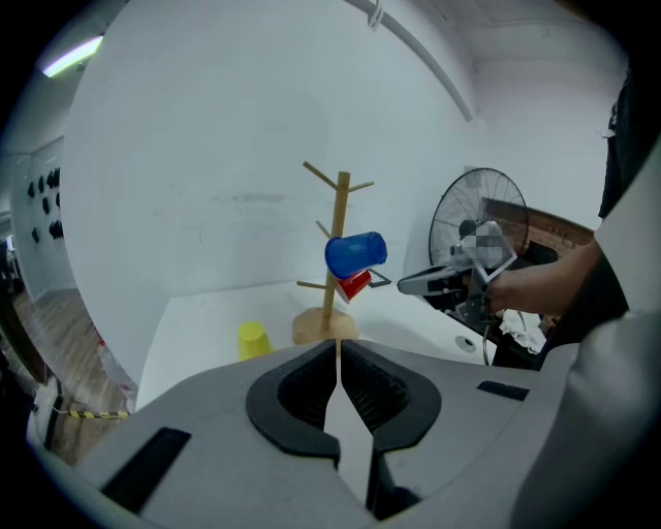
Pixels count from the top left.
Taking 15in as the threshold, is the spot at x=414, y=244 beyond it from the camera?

yes

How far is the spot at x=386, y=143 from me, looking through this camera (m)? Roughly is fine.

approximately 0.56m

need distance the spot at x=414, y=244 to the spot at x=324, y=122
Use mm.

approximately 834mm

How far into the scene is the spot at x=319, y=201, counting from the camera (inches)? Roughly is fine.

approximately 21in

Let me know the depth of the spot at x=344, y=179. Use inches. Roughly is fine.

approximately 10in

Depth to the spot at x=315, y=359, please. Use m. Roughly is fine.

approximately 0.08m

